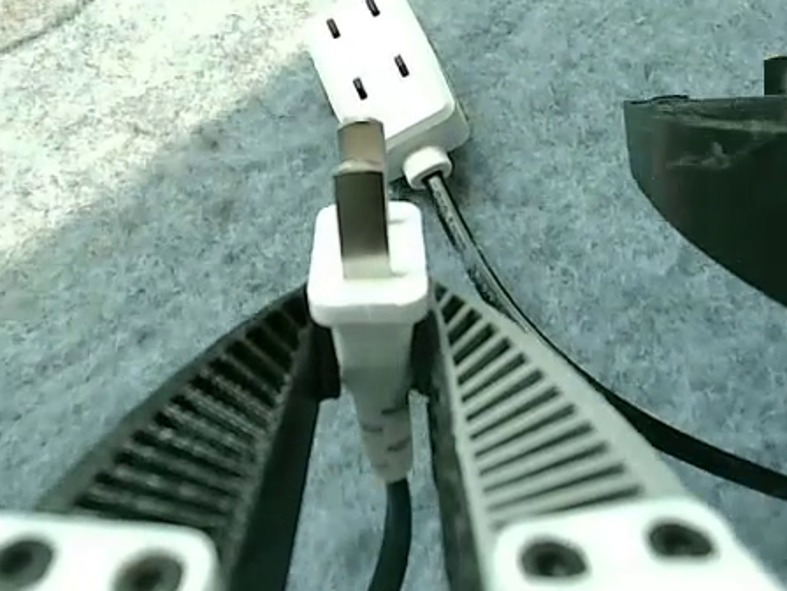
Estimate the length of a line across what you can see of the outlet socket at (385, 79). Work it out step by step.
True span ≈ 3.0 cm
Edges: (330, 107), (434, 55)
Span in pixels = √((434 − 330)² + (107 − 55)²) = 116 px
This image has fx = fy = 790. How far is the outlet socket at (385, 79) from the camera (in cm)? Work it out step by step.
Depth = focal length × true span ÷ span in pixels = 790 × 3.0 ÷ 116 = 20.4 cm
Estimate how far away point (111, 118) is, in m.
0.22
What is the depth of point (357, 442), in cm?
17.2
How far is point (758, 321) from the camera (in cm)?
18.8
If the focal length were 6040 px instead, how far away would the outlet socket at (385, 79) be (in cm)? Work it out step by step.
Depth = focal length × true span ÷ span in pixels = 6040 × 3.0 ÷ 116 = 156.2 cm
